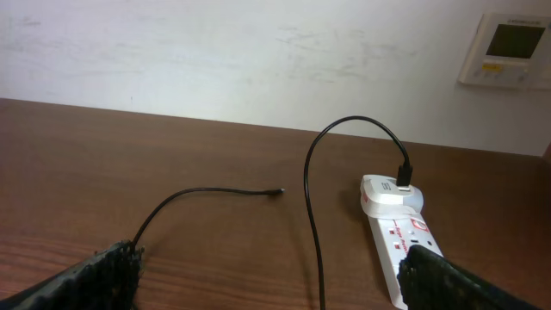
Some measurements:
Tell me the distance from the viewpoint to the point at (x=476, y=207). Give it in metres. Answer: Roughly 0.421 metres.
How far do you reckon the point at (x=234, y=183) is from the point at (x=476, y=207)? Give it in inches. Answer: Around 14.5 inches.
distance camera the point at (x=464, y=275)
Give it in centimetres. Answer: Close to 7.0 centimetres.
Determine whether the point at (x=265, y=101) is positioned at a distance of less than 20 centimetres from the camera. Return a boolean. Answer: False
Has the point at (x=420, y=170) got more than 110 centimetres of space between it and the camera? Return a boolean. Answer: False
